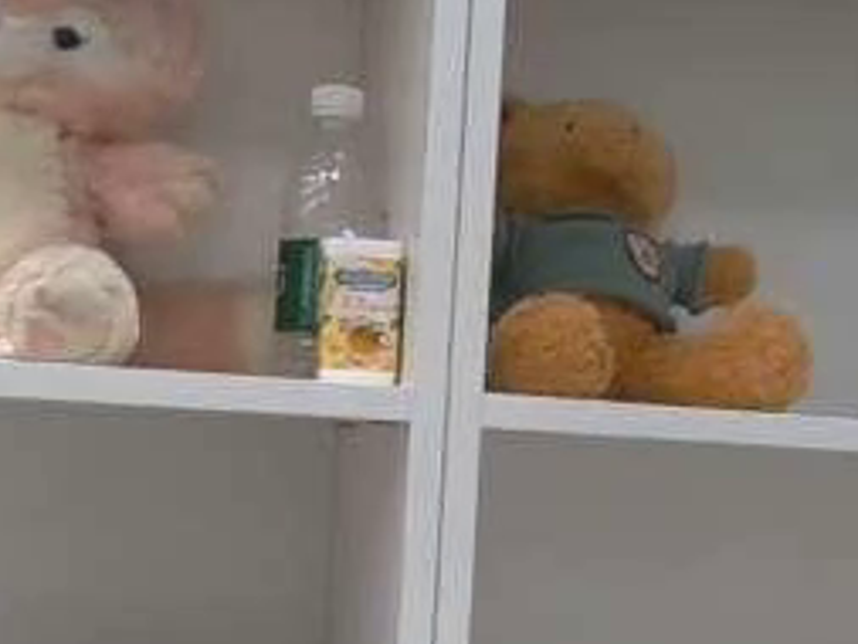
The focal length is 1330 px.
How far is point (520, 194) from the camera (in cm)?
87.5
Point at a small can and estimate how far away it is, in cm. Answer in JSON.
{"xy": [361, 269], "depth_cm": 71.4}
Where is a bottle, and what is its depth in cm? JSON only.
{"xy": [330, 194], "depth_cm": 77.6}
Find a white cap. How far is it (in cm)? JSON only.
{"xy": [330, 99], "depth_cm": 78.4}
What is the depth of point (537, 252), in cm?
83.8
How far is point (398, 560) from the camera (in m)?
0.707
